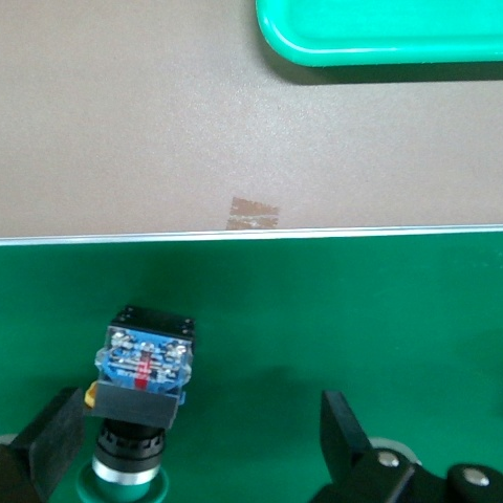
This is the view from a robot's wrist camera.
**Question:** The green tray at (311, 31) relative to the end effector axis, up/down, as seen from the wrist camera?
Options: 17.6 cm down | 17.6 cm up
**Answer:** 17.6 cm up

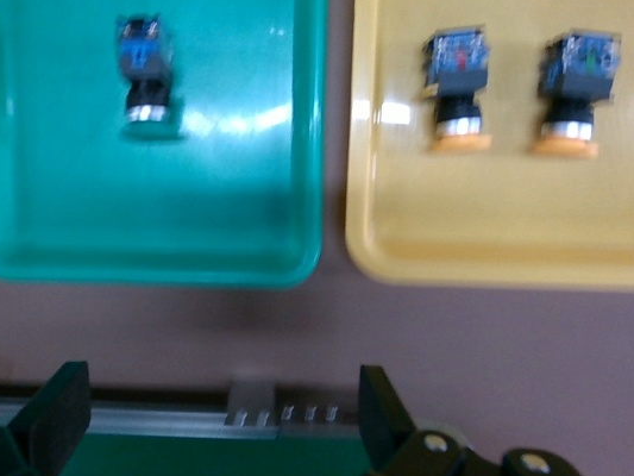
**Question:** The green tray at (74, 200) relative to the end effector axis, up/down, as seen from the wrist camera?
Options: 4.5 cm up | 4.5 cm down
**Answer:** 4.5 cm up

